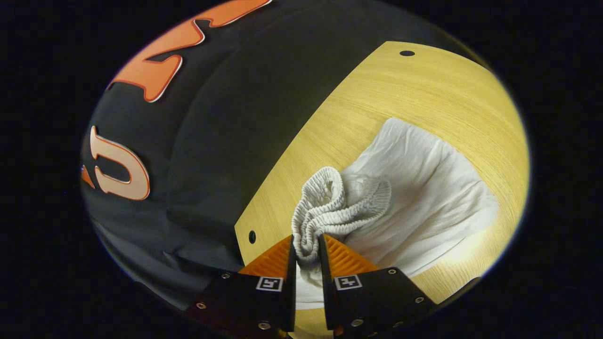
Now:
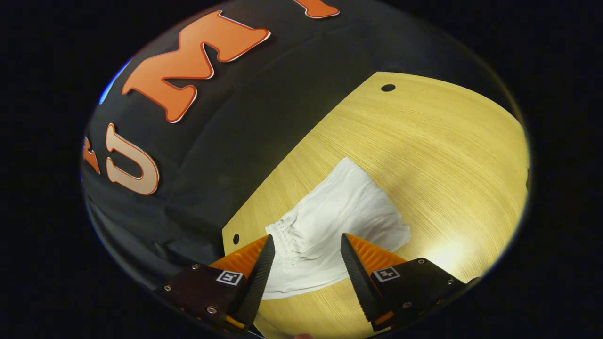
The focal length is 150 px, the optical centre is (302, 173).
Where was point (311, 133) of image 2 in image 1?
[327, 99]
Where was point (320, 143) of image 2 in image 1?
[343, 107]
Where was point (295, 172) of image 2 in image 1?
[318, 144]
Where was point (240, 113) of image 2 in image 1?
[239, 76]
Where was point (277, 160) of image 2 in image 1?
[290, 134]
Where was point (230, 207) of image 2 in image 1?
[239, 201]
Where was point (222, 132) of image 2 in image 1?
[218, 102]
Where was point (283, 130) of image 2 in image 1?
[295, 95]
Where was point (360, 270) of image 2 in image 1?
on the gripper
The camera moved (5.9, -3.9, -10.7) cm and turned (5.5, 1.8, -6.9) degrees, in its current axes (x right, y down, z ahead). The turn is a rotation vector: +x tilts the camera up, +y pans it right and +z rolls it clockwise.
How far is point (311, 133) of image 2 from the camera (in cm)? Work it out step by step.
Same point in image 1: (327, 99)
Lens distortion: too large to triangulate
Estimated depth ≈ 54.3 cm
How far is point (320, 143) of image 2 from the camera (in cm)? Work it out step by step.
Same point in image 1: (343, 107)
Lens distortion: too large to triangulate
Estimated depth ≈ 48.3 cm
